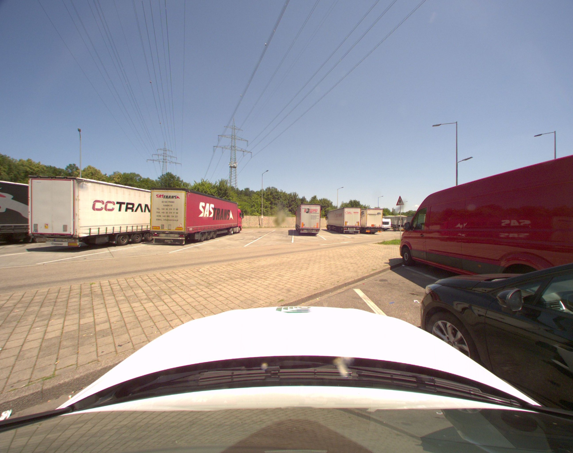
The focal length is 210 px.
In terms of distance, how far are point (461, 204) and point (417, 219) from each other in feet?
7.36

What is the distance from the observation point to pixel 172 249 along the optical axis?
540 inches

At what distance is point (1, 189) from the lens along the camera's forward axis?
13087mm

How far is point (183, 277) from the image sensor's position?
5.72m

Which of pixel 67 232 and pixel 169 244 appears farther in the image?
pixel 169 244

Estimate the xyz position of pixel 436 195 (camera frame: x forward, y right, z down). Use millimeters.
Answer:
(6368, 4334, -860)

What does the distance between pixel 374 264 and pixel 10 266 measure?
14079 mm

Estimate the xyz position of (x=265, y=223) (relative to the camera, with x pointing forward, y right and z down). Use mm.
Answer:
(49682, -5898, -383)

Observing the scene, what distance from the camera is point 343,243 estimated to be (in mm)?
17119

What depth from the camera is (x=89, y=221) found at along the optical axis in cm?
1218

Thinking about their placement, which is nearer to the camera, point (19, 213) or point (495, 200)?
point (495, 200)

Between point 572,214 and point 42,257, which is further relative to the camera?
point 42,257

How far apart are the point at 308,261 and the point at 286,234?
21.3 metres

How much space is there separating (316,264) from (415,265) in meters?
3.70

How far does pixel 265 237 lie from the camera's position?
2326 cm

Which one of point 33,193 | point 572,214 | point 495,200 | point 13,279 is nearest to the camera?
point 572,214

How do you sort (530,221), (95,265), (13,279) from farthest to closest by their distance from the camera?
(95,265) → (13,279) → (530,221)

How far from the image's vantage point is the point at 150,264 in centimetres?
823

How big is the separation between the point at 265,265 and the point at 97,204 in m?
12.0

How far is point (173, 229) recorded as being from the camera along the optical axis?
49.8ft

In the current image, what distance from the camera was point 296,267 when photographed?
23.3ft

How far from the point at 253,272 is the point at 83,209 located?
38.7ft

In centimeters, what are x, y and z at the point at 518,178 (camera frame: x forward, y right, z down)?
(387, 412, -84)
